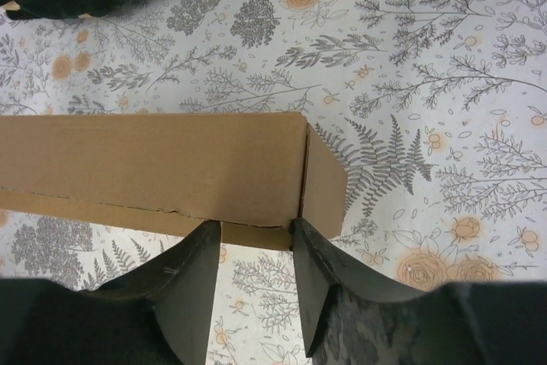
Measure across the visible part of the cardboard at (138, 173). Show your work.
True size: about 6.6 cm
Edge pixels: (138, 115), (138, 229)
Apparent size = 229 - 115 = 114 px
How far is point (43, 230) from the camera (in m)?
0.458
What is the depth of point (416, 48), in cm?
31.2
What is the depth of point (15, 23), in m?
0.526
